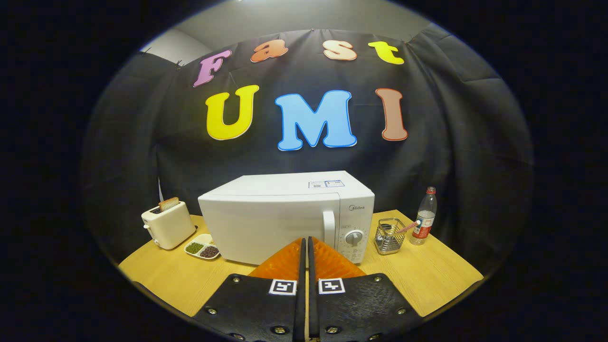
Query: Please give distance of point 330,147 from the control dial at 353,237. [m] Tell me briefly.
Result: ~0.475 metres
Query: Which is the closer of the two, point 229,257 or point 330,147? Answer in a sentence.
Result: Point 229,257 is closest.
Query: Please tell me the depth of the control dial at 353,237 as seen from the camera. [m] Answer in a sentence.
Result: Its depth is about 0.304 metres.
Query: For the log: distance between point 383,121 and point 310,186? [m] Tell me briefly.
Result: roughly 0.532 metres
